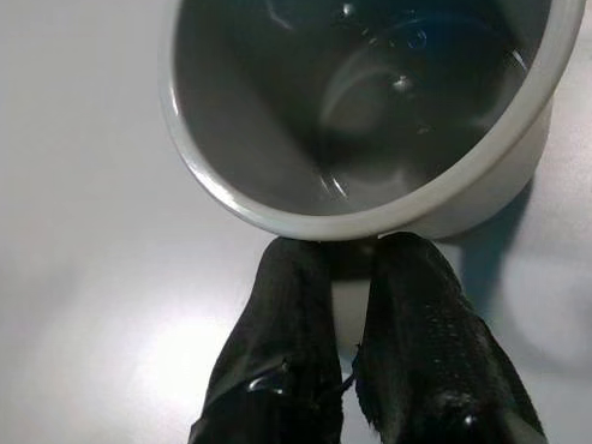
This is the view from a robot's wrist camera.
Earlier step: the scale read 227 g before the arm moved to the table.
**Question:** distance between the mug @ (371, 77) and the spot at (501, 121)?
**Answer:** Straight line: 8.4 centimeters.

**Question:** What is the depth separation between the spot at (501, 121) and the spot at (210, 143), the farther of the two?
**Answer:** The gap is 3.2 centimeters.

**Question:** I'd like the distance from the camera to the spot at (338, 54).
**Answer:** Around 14.7 centimeters.

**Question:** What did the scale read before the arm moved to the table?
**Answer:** The scale read 227 g.

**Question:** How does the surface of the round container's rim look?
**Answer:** Smooth and slightly shiny

**Question:** Assess if the spot at (555, 234) is at a larger distance from the camera than the spot at (510, 381). Write 1 for yes and 0 for no.
**Answer:** 1

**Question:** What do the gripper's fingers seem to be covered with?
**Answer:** They seem to be covered with black tape or a similar dark wrapping.

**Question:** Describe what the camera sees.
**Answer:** A pale, round, cup-like container sits on a light, plain surface, with its open top facing the camera. Two dark gripper fingers reach in from the bottom of the view, with their tips at the container's rim. There are bright reflections inside the container and a shadow to its right.

